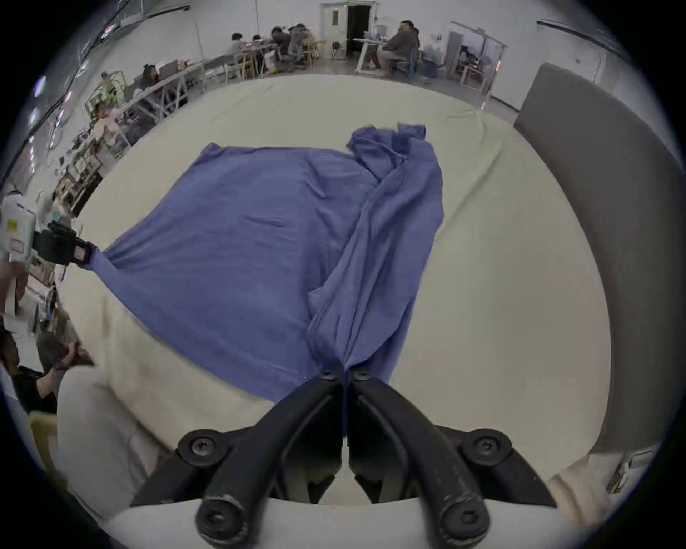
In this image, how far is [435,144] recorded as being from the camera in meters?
0.387

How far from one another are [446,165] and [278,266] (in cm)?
38.4

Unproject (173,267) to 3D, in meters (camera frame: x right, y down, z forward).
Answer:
(-0.223, -0.010, 0.207)

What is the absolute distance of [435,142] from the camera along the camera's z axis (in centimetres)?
39.2

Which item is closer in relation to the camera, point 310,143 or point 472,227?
point 472,227

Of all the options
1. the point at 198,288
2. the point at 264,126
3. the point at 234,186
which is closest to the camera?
the point at 198,288

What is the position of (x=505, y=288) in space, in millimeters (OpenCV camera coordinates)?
(244, 21, 242)

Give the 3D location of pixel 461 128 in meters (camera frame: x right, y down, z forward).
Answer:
(0.383, -0.472, 0.468)

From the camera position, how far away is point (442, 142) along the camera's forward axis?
395mm

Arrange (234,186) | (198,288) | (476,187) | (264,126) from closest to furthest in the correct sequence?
(198,288) → (234,186) → (476,187) → (264,126)

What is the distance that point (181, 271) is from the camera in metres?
0.206

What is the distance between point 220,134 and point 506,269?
725mm

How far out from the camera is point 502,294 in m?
0.239

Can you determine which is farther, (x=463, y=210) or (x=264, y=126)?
(x=264, y=126)

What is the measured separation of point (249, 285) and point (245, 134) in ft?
1.443

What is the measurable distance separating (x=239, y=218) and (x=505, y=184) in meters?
0.539

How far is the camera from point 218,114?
1.620 ft

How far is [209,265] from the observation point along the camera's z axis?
208 mm

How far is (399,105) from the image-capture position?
19.93 inches

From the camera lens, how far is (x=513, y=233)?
277 mm

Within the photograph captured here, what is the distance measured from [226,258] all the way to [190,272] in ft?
0.183

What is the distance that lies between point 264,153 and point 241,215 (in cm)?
14.1
